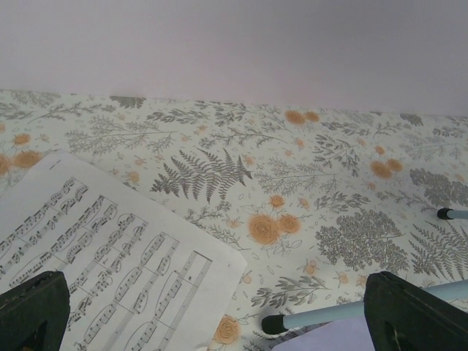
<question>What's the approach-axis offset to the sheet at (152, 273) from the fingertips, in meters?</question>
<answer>0.208 meters from the fingertips.</answer>
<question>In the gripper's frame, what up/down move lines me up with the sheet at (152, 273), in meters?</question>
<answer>You'd move 0.185 meters down.</answer>
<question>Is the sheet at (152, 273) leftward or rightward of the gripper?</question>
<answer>The sheet at (152, 273)? left.</answer>
